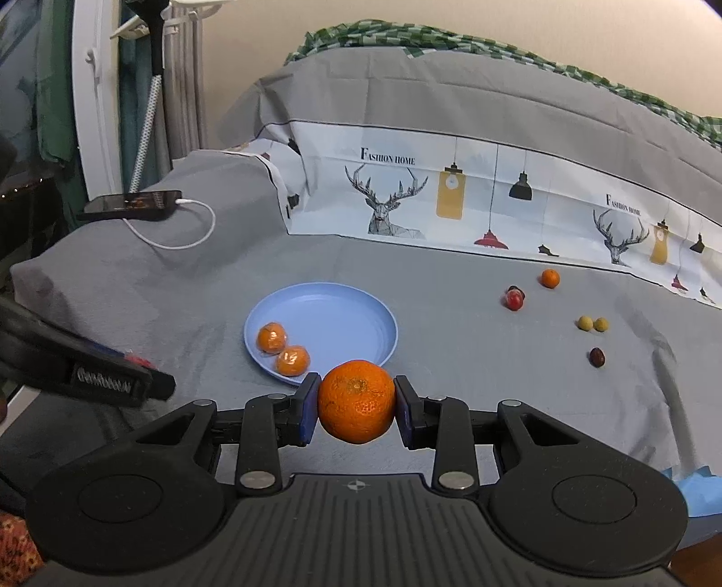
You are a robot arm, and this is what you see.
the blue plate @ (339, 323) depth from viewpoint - 48 cm.
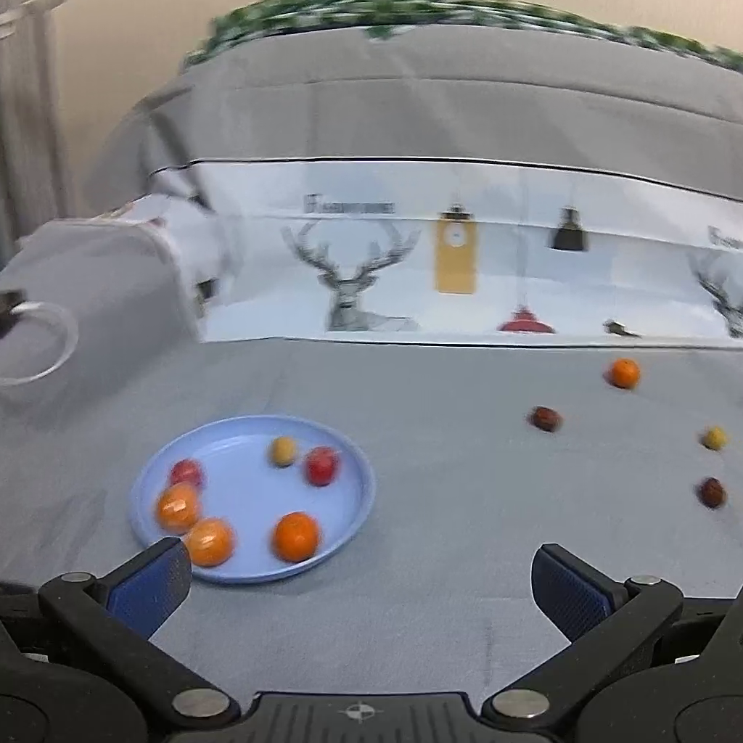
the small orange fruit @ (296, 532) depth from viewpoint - 40 cm.
